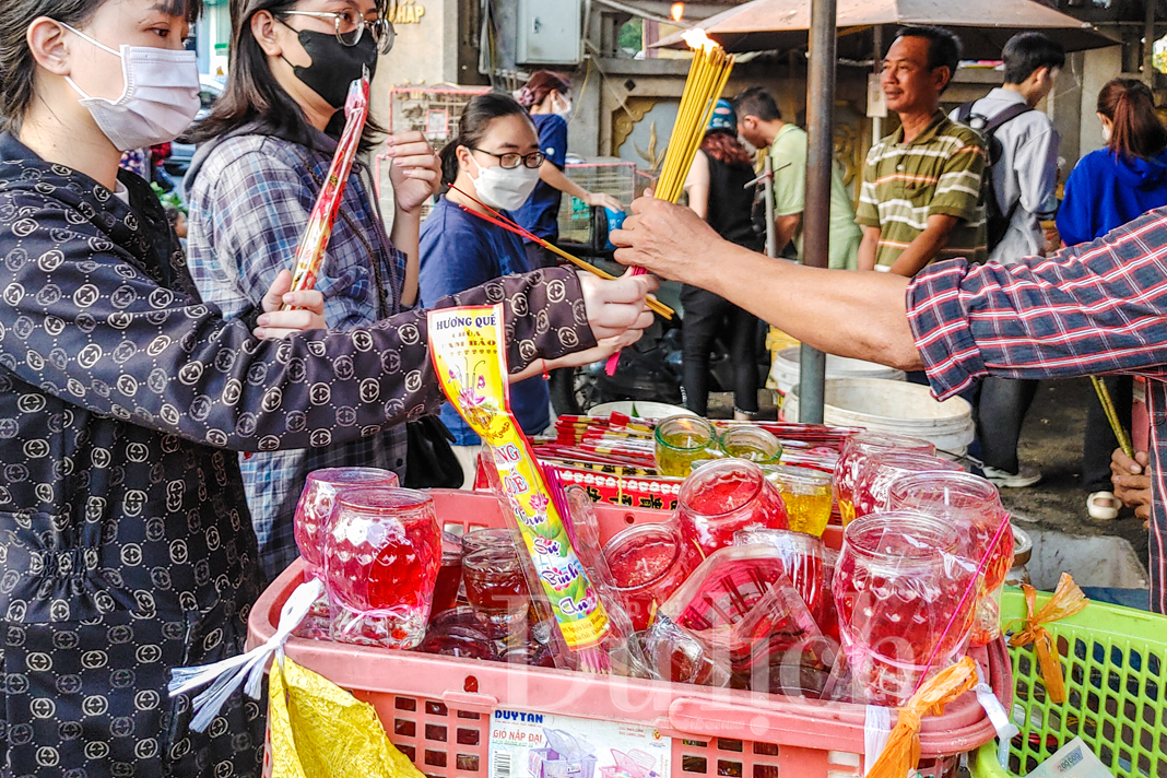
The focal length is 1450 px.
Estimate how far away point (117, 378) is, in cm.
115.8
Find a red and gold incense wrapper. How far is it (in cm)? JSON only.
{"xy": [330, 188], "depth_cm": 140.5}
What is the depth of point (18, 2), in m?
1.283
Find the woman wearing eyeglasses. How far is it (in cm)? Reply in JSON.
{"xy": [290, 167], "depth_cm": 161.9}
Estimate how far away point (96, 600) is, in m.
1.211
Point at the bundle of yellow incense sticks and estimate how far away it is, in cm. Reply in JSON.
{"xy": [690, 121], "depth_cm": 139.1}
